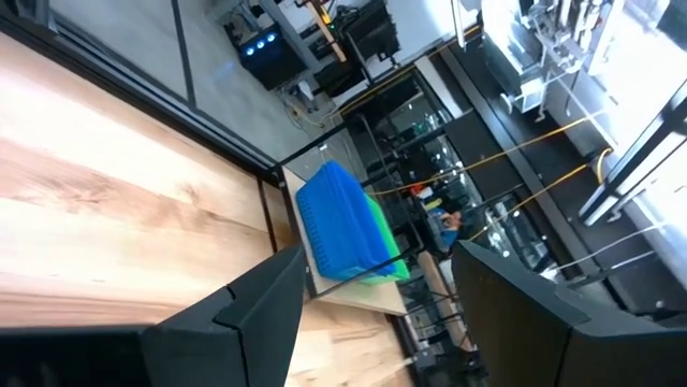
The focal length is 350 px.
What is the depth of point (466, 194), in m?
4.322
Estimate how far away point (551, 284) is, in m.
0.075
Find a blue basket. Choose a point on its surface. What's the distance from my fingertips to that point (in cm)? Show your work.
Where the fingertips would meet: pixel (379, 258), depth: about 11.0 cm
Blue basket: pixel (341, 230), depth: about 42.9 cm
Forward = object depth - fingertip depth = 42.9 - 11.0 = 31.9 cm
Right of the fingertips: about -1.6 cm
Down from the fingertips: about 2.2 cm
Straight-line distance = sqrt(forward^2 + right^2 + down^2) = sqrt(31.9^2 + (-1.6)^2 + 2.2^2) = 32.0 cm
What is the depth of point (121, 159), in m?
0.297
